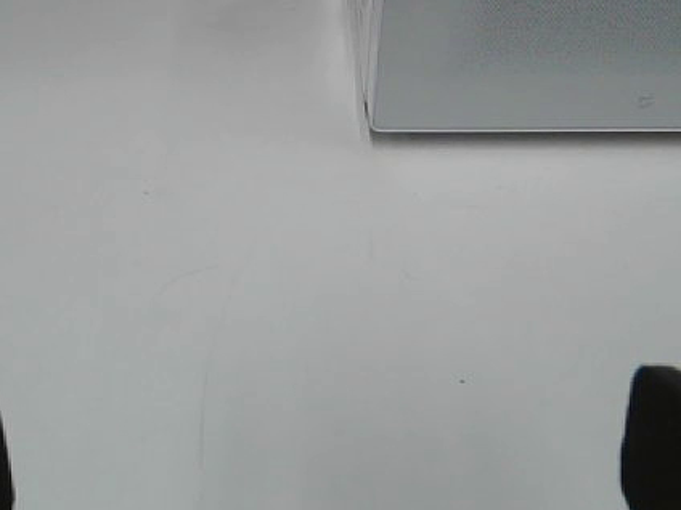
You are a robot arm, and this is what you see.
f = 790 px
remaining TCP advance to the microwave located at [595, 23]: 38 centimetres
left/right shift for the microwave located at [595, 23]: right by 17 centimetres
